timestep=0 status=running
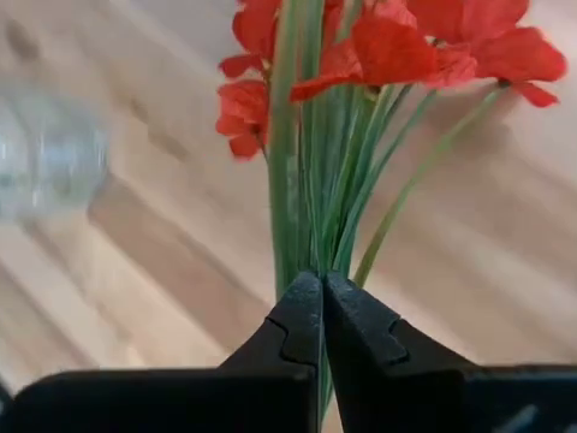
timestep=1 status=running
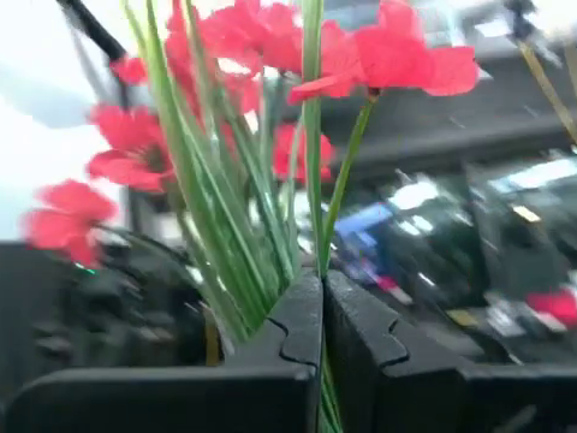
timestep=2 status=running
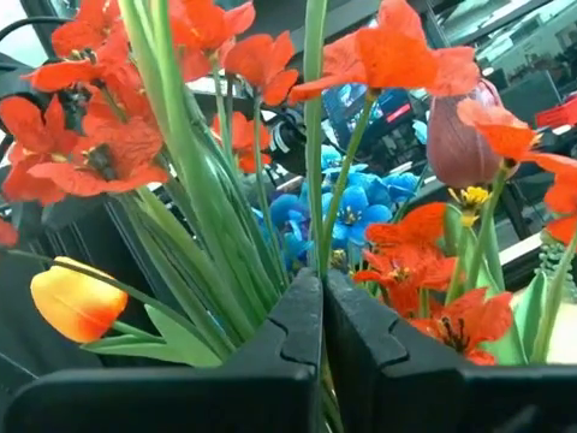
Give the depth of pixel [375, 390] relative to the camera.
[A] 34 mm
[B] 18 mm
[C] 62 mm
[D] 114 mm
C
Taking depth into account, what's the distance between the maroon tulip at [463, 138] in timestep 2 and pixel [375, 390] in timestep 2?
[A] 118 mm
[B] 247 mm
A
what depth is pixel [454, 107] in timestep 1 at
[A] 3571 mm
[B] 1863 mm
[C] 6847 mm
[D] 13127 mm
A
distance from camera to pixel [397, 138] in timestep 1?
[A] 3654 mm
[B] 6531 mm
A
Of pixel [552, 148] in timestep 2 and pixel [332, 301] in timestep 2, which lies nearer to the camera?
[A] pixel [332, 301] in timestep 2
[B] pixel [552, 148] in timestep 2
A
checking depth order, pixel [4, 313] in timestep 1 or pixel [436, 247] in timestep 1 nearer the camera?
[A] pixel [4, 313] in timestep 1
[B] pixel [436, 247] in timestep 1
A
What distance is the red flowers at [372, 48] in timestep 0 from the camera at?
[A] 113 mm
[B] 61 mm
A
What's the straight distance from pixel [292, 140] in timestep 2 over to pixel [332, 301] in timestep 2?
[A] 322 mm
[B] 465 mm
B
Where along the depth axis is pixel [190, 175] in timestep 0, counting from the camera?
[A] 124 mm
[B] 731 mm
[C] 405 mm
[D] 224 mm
D
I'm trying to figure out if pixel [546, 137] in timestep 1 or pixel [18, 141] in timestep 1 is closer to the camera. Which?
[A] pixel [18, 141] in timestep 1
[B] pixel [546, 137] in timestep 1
A
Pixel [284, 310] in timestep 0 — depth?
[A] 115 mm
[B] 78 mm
B
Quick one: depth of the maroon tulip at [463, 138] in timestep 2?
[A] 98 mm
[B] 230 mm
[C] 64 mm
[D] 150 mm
D
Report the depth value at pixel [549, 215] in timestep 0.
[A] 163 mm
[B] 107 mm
A
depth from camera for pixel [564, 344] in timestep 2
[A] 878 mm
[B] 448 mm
B
